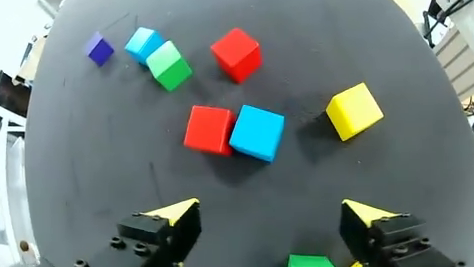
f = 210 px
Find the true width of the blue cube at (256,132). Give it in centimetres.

3.3

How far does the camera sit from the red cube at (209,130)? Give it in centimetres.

14.5

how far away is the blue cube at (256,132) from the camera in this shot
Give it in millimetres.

143

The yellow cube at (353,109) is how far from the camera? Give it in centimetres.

14.1

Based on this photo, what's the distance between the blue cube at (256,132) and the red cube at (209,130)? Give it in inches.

1.3

